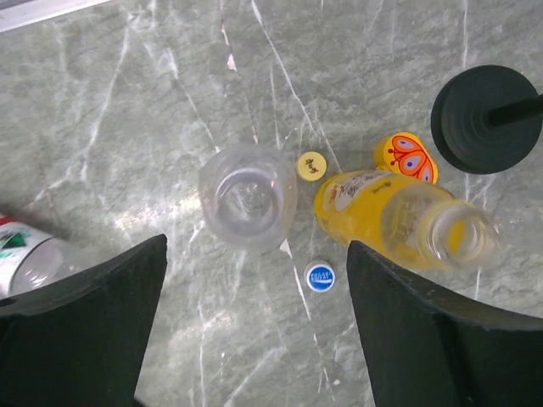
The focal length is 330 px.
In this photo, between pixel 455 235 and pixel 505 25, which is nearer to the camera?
pixel 455 235

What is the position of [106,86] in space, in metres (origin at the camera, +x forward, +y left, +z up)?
(0.336, 0.167, 0.122)

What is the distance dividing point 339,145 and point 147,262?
0.26 metres

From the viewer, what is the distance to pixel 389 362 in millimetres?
95

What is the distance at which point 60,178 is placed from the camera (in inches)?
13.44

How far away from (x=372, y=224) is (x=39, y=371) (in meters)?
0.16

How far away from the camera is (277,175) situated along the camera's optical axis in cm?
34.5

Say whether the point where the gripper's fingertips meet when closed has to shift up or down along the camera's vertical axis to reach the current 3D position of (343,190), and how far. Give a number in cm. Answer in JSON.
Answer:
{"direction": "up", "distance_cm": 2.9}

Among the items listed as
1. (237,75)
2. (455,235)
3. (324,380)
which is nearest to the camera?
(455,235)

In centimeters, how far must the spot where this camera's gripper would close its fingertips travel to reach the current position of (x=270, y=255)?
20.4

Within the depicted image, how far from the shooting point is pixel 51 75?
334mm

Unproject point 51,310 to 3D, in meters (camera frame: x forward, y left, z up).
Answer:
(0.070, 0.047, -0.023)

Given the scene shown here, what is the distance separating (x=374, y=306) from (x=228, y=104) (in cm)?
27.9

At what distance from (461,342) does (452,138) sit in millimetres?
321

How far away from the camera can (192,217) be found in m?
0.35

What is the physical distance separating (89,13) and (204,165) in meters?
0.19

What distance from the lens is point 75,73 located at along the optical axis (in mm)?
335

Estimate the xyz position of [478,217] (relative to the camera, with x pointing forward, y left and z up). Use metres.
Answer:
(0.138, -0.087, -0.005)

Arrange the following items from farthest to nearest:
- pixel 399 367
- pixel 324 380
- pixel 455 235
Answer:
pixel 324 380
pixel 455 235
pixel 399 367

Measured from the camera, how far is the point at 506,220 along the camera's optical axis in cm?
35.1

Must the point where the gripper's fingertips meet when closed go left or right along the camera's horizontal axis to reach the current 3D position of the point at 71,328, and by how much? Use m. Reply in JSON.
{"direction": "left", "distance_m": 0.041}

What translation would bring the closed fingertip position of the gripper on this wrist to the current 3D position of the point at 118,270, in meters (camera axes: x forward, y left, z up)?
(-0.048, 0.041, -0.002)

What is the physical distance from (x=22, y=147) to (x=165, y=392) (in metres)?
0.30

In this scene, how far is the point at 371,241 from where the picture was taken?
0.19 meters

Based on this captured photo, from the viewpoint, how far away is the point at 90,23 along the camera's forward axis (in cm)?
33.2

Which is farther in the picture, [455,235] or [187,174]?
[187,174]
